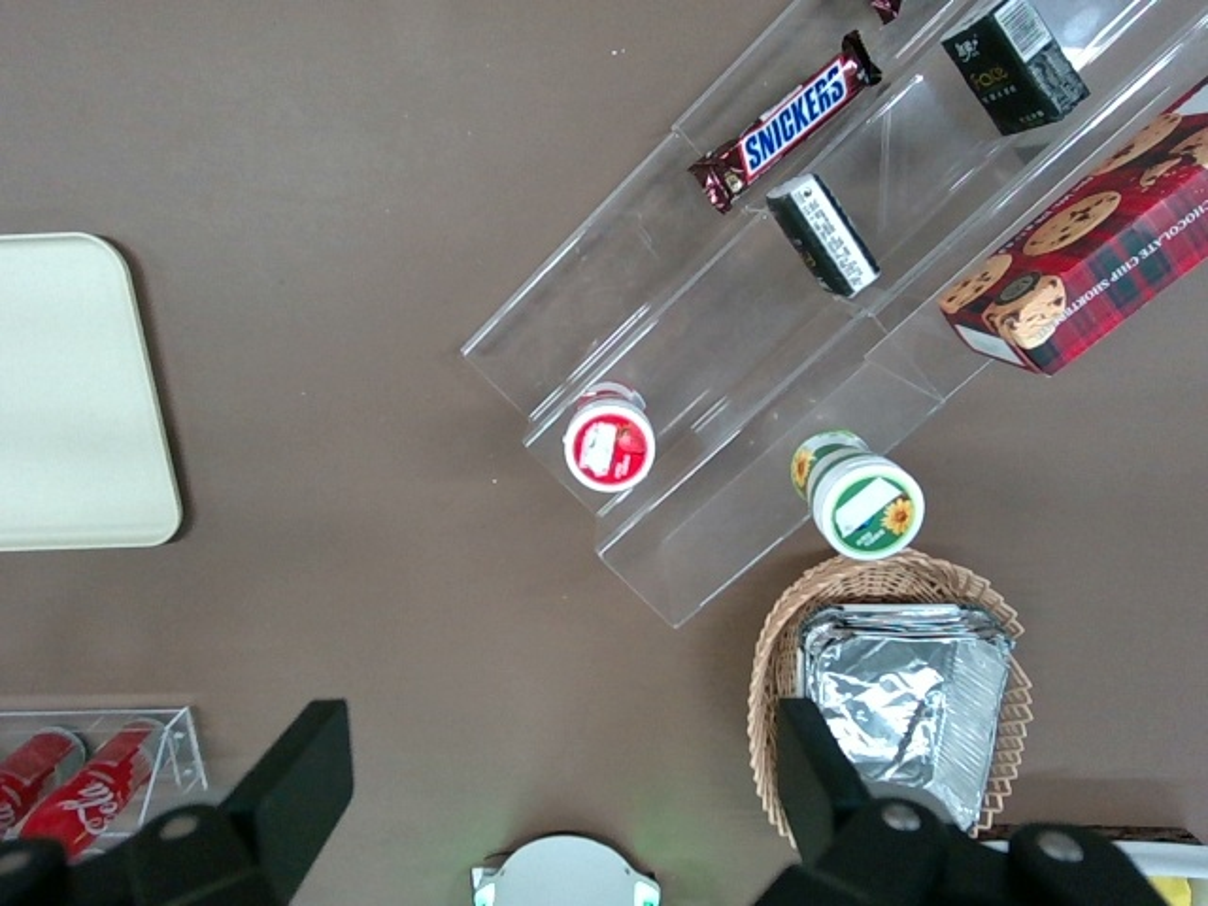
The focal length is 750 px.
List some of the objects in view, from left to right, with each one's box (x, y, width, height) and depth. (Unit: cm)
clear plastic tiered shelf: [462, 0, 746, 625]; 59.1 cm
white cup with red lid: [564, 381, 91, 112]; 40.9 cm
chocolate bar: [689, 32, 192, 181]; 48.6 cm
wicker basket: [747, 549, 285, 291]; 61.7 cm
chocolate bar: [766, 174, 114, 124]; 40.7 cm
white cup with green lid: [791, 430, 134, 131]; 37.1 cm
silver foil package: [798, 604, 216, 226]; 59.8 cm

